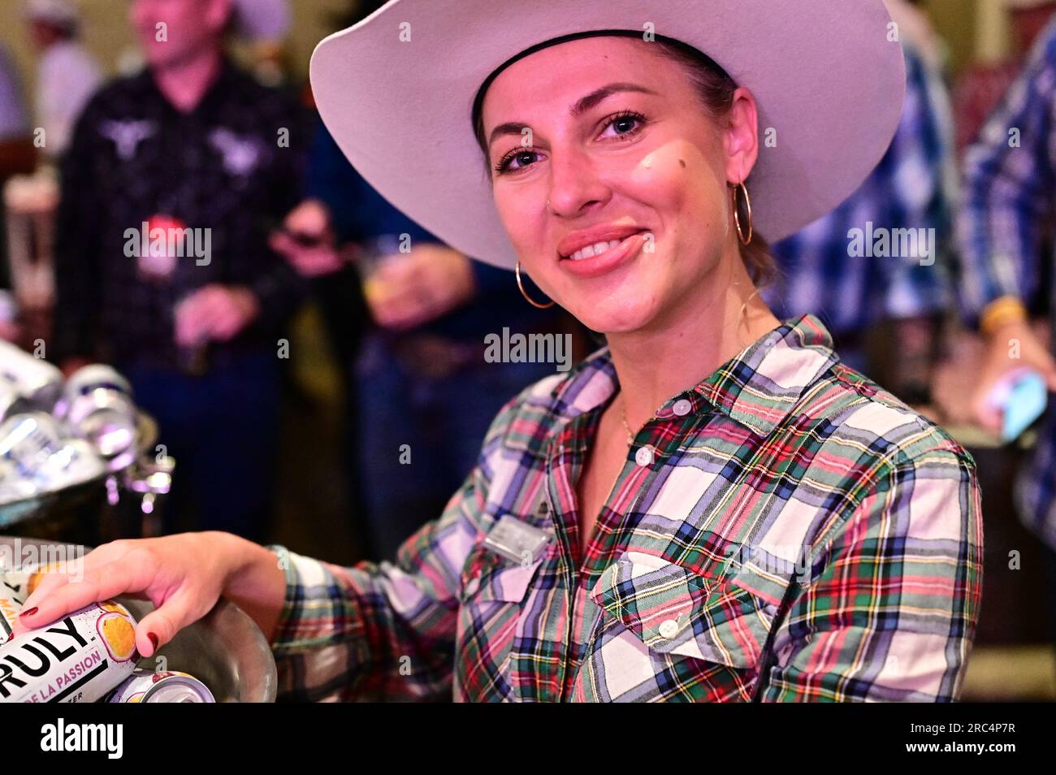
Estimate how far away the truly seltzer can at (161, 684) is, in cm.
95.2
